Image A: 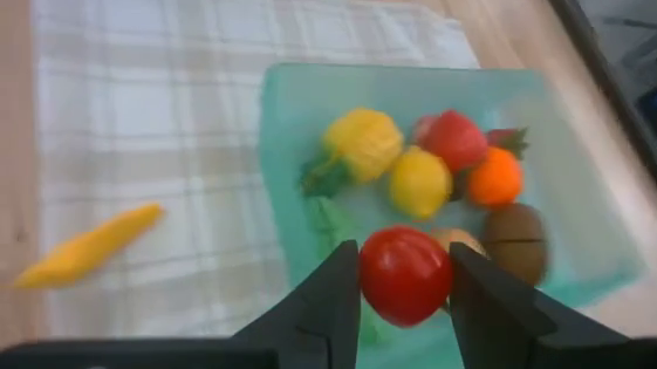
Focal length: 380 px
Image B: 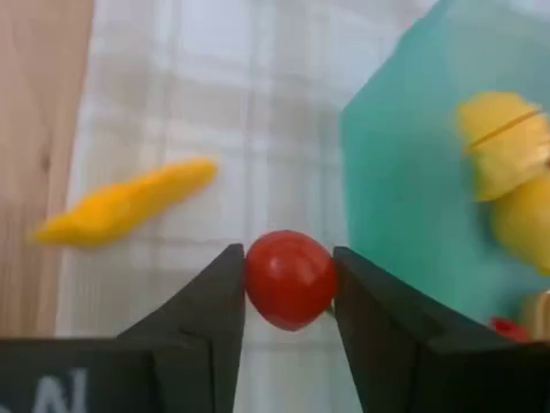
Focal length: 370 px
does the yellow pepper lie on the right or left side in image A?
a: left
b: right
a: left

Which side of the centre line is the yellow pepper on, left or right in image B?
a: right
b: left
b: left

